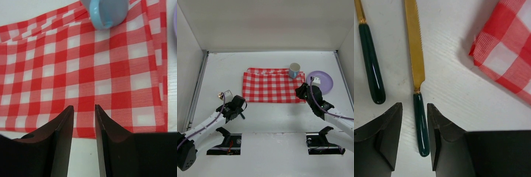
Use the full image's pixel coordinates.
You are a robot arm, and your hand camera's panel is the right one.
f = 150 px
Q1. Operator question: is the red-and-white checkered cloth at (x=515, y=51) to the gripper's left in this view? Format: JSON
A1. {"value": false}

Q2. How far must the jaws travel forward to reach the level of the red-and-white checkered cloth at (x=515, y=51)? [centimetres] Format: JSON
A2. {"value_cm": 5}

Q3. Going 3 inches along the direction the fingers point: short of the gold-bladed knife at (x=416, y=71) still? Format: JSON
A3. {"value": false}

